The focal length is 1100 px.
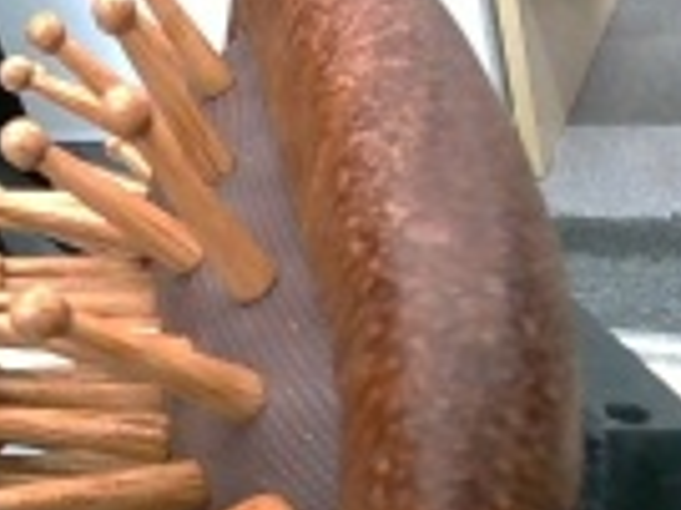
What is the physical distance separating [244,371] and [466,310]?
0.078ft

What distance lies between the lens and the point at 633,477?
0.085 meters

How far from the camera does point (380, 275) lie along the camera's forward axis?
2.70 inches

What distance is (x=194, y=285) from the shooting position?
9.2 centimetres

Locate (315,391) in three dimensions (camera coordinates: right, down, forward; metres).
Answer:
(-0.002, 0.010, 0.080)

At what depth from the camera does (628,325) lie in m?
1.310

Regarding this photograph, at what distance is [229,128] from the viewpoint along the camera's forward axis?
9.6 centimetres

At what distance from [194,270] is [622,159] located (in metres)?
1.503

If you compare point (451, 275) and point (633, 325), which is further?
point (633, 325)

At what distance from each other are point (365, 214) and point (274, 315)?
17 millimetres

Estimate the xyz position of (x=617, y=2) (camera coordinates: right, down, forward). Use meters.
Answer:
(0.423, -0.398, 1.859)

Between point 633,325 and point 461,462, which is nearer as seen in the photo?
point 461,462

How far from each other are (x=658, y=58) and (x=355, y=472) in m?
1.734

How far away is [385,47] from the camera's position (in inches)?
3.07

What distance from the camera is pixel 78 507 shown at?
85 millimetres

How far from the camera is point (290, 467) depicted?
0.080m

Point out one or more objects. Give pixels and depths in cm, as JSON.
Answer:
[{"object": "brush", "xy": [355, 416], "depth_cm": 6.7}]
